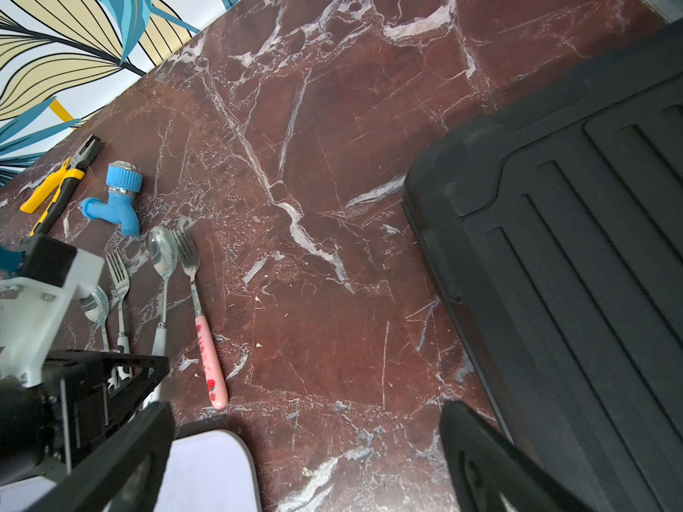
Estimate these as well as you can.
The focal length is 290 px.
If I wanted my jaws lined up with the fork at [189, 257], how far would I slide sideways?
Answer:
Left: 12.8 cm.
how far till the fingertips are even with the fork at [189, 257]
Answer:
21.5 cm.
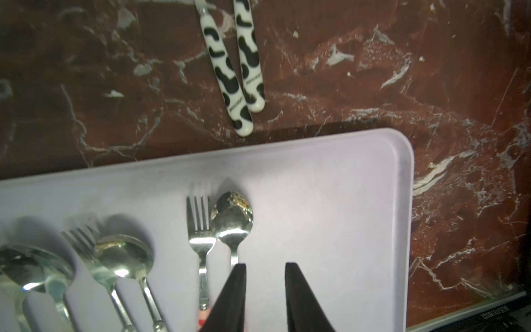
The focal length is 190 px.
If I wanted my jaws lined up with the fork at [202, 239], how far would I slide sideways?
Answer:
Left: 5.6 cm.
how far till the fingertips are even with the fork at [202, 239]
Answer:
5.7 cm.
